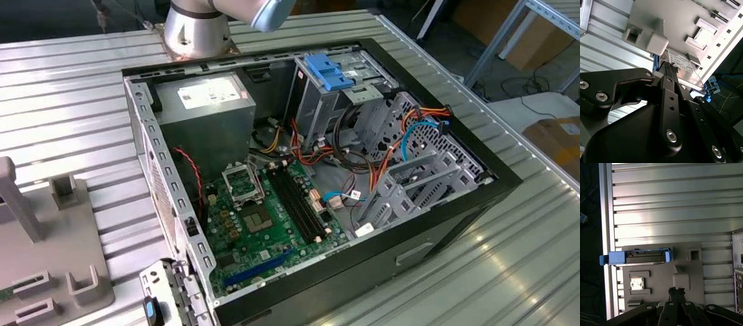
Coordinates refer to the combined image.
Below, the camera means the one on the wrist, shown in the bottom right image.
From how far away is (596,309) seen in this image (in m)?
1.20

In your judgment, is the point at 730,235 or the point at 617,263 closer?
the point at 617,263

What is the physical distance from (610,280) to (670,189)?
1.000 ft

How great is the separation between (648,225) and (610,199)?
134mm

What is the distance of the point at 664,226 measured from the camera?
0.37 m

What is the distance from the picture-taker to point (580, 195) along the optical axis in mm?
1231

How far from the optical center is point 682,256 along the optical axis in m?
0.36

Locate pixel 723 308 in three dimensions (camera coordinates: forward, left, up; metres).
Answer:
(0.104, -0.050, -0.051)

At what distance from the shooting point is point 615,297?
37.5 centimetres

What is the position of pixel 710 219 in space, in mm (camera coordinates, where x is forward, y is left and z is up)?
(368, -135, 69)

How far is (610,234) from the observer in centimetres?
38.2

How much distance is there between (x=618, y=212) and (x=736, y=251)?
34.0cm

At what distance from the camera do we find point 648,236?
375 millimetres

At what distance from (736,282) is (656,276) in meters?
0.21

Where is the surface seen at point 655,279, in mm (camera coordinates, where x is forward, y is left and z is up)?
(363, 15, -95)

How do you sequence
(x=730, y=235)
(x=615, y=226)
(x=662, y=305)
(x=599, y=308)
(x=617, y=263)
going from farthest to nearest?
1. (x=599, y=308)
2. (x=615, y=226)
3. (x=730, y=235)
4. (x=617, y=263)
5. (x=662, y=305)

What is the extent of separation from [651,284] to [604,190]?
0.29 metres

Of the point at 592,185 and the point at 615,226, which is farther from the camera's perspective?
the point at 592,185

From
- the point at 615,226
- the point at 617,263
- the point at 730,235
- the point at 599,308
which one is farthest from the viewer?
the point at 599,308

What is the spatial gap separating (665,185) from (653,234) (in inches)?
5.56

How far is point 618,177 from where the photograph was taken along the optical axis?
0.39m

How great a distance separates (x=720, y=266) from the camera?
1.179ft

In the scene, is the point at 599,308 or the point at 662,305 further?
the point at 599,308
